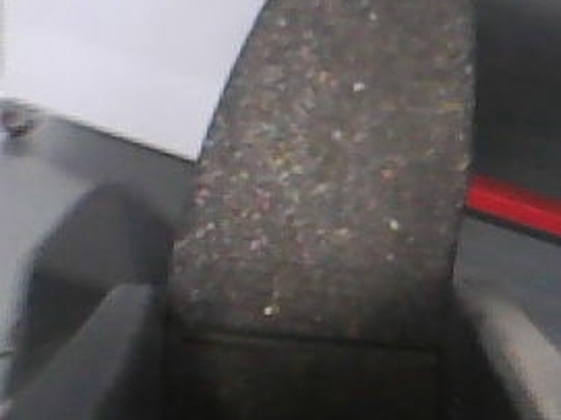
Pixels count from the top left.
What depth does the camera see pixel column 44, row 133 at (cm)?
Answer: 171.9 cm.
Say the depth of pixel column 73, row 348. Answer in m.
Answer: 0.107 m.
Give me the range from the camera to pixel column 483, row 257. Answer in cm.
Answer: 167.1 cm.
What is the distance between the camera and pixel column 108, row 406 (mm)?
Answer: 94 mm.
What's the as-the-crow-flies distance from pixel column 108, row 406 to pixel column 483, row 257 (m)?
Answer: 1.615 m.
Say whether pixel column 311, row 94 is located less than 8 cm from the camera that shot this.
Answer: No.
